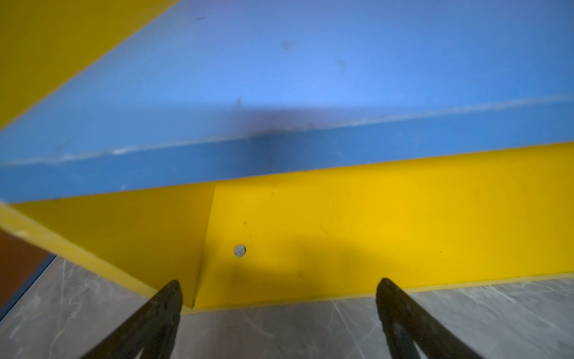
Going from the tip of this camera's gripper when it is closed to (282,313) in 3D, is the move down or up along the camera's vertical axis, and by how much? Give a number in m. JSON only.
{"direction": "down", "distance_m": 0.041}

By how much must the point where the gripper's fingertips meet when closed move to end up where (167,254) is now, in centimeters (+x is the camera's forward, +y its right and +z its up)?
(2.9, -6.8, 0.6)

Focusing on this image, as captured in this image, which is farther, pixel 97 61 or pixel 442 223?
pixel 442 223

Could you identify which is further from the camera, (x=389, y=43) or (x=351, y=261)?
(x=351, y=261)

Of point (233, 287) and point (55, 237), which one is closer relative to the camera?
point (55, 237)

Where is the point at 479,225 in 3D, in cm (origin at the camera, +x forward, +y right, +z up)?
(16.0, 16.0, -3.7)

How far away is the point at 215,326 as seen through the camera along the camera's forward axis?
0.468ft

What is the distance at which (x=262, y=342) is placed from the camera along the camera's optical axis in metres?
0.135

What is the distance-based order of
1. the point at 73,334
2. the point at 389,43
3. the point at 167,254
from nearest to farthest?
1. the point at 389,43
2. the point at 167,254
3. the point at 73,334

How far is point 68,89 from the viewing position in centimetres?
6.5

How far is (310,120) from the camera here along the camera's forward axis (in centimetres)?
4.5

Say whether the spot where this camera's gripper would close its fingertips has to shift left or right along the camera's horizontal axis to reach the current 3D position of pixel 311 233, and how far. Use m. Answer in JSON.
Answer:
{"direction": "right", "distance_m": 0.028}

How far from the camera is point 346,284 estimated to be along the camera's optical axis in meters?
0.145

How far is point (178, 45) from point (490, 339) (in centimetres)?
22.6

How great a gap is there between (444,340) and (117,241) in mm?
126

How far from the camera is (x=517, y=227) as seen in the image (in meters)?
0.156

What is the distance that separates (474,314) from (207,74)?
20.2 cm

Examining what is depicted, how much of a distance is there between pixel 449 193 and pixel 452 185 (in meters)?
0.011

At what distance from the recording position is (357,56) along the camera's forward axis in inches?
2.34

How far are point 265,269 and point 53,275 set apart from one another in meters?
0.193

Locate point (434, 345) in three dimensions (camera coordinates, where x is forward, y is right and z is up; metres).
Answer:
(0.063, 0.048, -0.049)

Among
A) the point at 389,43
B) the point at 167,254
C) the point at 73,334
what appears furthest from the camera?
the point at 73,334

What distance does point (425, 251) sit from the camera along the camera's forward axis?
0.500 feet

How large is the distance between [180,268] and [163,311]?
64mm

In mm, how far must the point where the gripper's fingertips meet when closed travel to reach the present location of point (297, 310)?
64

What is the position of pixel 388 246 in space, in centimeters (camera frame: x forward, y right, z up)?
(15.7, 8.5, -5.1)

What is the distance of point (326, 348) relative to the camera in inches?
5.10
